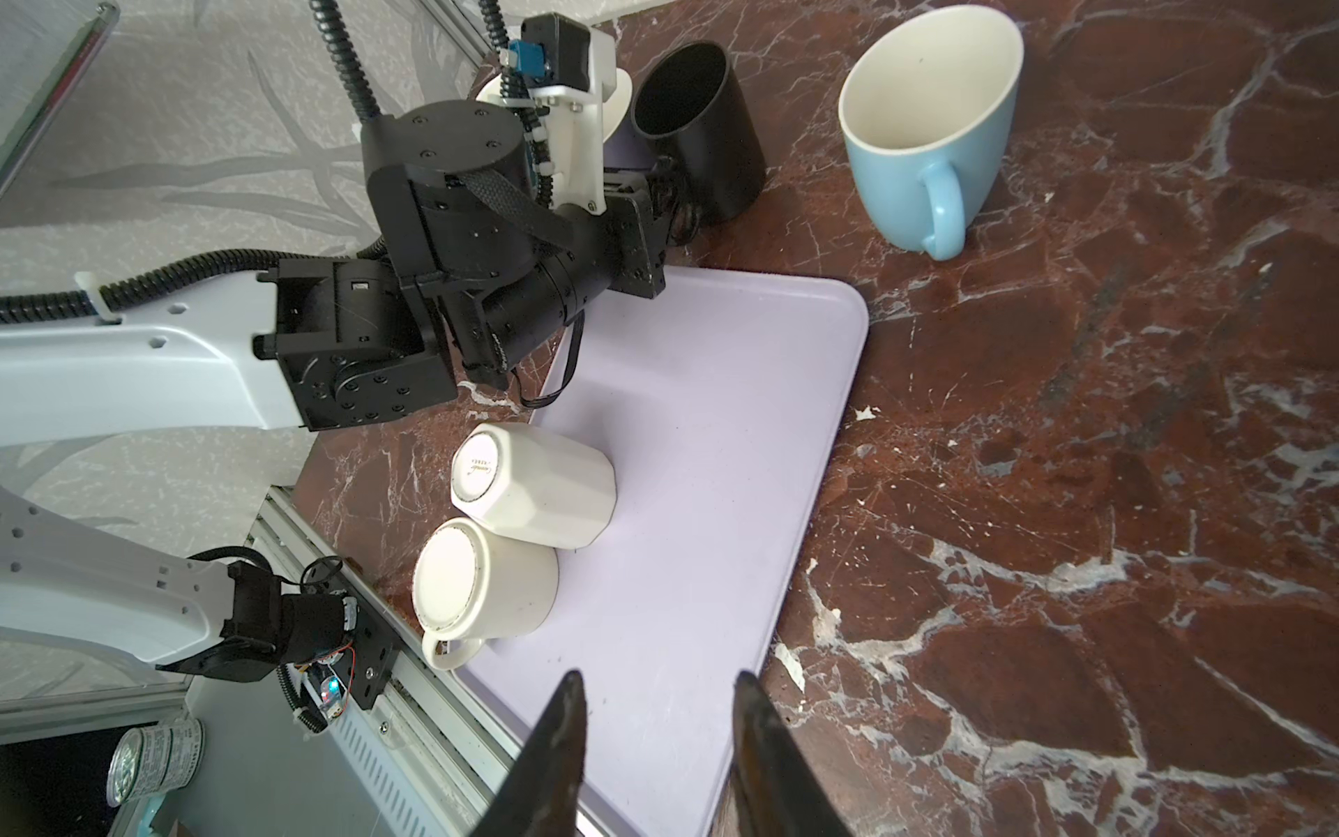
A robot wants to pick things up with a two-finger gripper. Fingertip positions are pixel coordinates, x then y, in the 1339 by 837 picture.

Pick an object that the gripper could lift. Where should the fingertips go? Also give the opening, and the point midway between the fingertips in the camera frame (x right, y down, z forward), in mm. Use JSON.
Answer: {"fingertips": [[497, 545], [536, 414]], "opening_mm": 90, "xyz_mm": [-98, 38, 338]}

